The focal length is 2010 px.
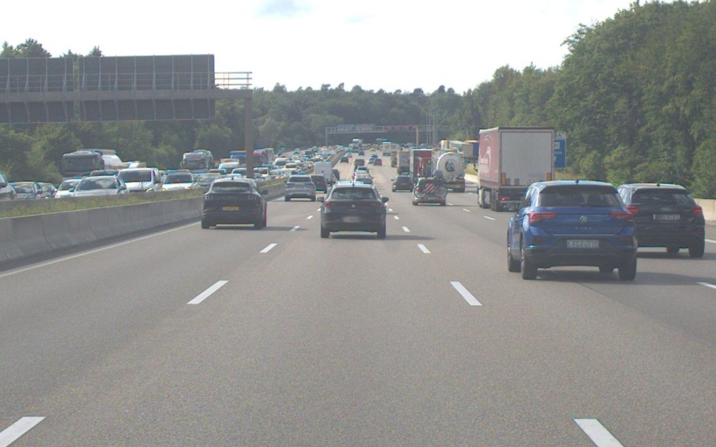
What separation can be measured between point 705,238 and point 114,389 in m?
25.7

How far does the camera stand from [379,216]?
51.4 metres

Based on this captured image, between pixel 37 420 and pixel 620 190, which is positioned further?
pixel 620 190

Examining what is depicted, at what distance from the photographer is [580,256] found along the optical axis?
29.6m

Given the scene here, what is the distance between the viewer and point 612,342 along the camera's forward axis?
19.0 meters

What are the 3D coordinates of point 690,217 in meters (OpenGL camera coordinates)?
(6.46, 0.11, -39.04)

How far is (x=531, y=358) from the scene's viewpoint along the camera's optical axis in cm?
1741

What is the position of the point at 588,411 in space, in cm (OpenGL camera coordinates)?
(154, -125, -1344)

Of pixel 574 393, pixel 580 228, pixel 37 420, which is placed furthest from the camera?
pixel 580 228

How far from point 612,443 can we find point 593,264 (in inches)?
702

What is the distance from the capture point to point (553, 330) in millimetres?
20592

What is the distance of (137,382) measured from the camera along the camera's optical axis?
15.3m

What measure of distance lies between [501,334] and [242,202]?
1608 inches

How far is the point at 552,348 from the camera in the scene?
1841cm

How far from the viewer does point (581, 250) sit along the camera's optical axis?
96.7 ft

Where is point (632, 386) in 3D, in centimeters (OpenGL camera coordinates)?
(205, -121, -1502)

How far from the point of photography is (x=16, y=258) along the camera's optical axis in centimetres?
3503

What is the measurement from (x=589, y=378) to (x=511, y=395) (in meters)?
1.32

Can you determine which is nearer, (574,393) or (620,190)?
(574,393)

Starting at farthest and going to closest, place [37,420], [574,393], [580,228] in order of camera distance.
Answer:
1. [580,228]
2. [574,393]
3. [37,420]

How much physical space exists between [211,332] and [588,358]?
15.0ft

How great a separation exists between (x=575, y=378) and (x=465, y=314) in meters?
7.41
